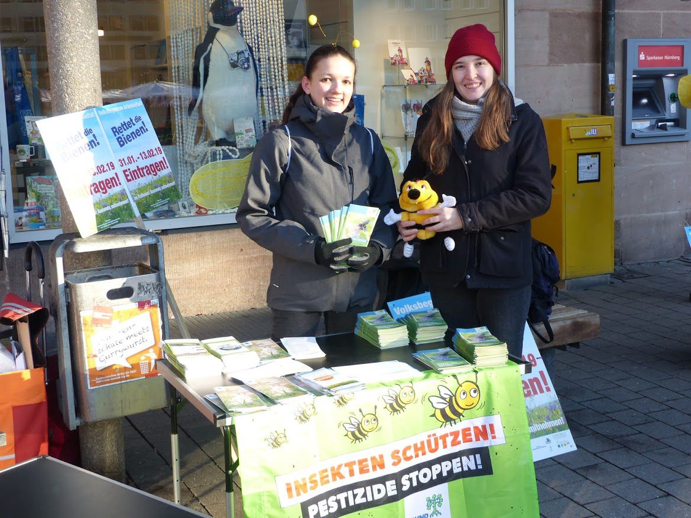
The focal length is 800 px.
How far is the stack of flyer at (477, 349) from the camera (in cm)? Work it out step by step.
Opposite edges: (453, 347), (507, 347)
True size ~ 19.3 cm
Size in pixels = 507 - 453 = 54 px
Depth = focal length * true size / size in pixels = 800 * 19.3 / 54 = 285.9 cm
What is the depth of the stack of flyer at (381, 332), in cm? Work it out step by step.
Opposite edges: (358, 314), (408, 345)
True size ~ 22.9 cm
Size in pixels = sqrt((408 - 358)**2 + (345 - 314)**2) = 59 px
Depth = focal length * true size / size in pixels = 800 * 22.9 / 59 = 310.5 cm
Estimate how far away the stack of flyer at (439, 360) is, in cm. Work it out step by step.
Opposite edges: (413, 354), (473, 368)
True size ~ 21.9 cm
Size in pixels = sqrt((473 - 413)**2 + (368 - 354)**2) = 62 px
Depth = focal length * true size / size in pixels = 800 * 21.9 / 62 = 282.6 cm
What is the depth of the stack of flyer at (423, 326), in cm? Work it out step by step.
Opposite edges: (407, 330), (446, 323)
True size ~ 15.4 cm
Size in pixels = sqrt((446 - 407)**2 + (330 - 323)**2) = 40 px
Depth = focal length * true size / size in pixels = 800 * 15.4 / 40 = 308.0 cm
